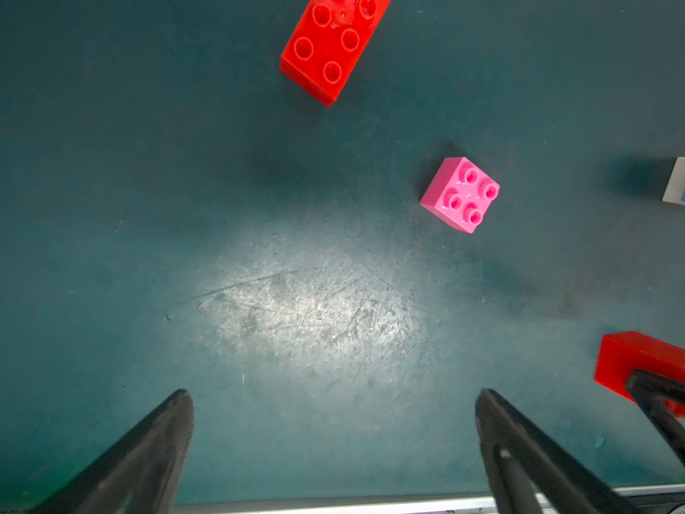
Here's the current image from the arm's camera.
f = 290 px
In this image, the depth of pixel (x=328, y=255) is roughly 17.7 cm.
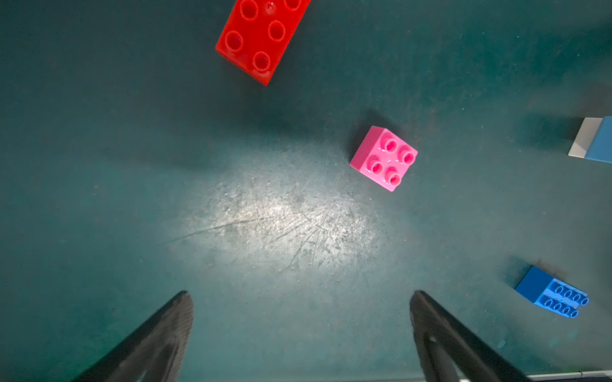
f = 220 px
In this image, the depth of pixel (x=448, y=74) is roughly 15.7 cm.
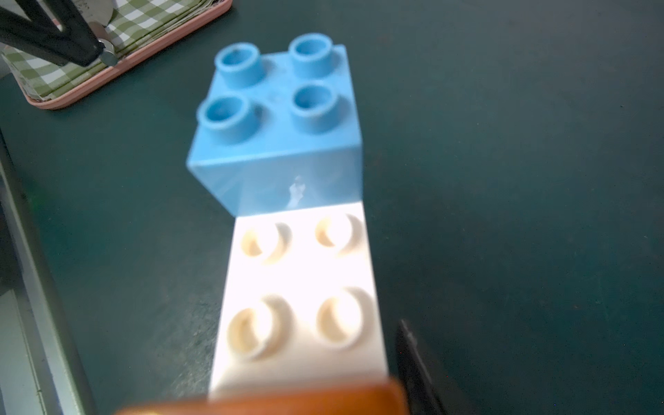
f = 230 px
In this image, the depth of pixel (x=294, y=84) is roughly 8.4 cm.
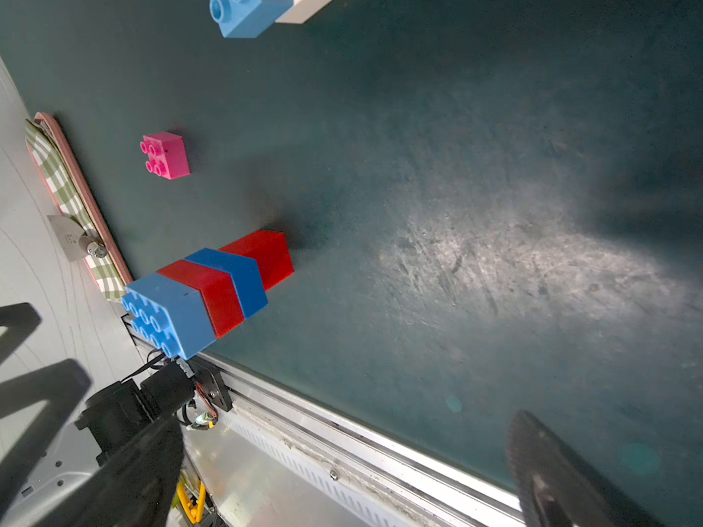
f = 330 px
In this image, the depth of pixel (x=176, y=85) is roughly 25.6 cm.
